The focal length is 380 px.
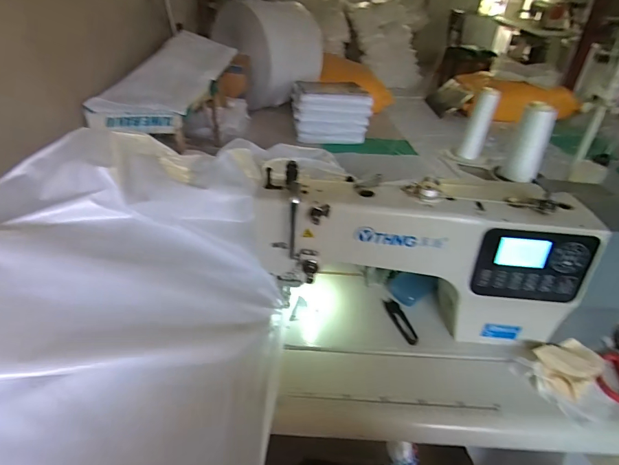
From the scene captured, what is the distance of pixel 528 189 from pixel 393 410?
1.160ft

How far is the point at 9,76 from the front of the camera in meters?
1.86

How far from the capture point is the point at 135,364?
0.52m

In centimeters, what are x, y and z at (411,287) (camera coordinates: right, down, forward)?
(18.1, 9.8, 68.4)

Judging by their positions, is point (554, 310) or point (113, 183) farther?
point (113, 183)

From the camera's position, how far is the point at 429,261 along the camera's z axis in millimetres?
557

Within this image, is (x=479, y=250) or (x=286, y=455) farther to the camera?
(x=286, y=455)

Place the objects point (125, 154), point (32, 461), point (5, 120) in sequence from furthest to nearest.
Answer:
point (5, 120) → point (125, 154) → point (32, 461)

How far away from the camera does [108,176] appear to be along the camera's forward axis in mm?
724

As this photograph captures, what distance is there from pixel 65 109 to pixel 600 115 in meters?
2.36

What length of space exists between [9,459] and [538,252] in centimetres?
69.0

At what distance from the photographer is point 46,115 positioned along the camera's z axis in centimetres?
202.0

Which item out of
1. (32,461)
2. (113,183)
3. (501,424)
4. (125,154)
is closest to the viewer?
(32,461)

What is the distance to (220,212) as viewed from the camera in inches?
27.12

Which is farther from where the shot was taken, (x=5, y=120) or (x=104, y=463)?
(x=5, y=120)

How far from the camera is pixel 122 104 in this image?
2.12 m

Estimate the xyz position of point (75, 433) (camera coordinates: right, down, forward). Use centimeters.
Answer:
(-28.5, 24.3, 46.9)

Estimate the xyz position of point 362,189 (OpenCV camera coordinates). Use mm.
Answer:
(74, -61, 541)

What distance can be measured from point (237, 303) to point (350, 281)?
22.3 centimetres

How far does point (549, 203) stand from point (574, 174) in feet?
1.36

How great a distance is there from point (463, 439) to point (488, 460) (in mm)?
504

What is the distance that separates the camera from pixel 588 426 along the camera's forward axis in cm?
51.0

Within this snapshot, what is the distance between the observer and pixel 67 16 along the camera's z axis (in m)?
2.03
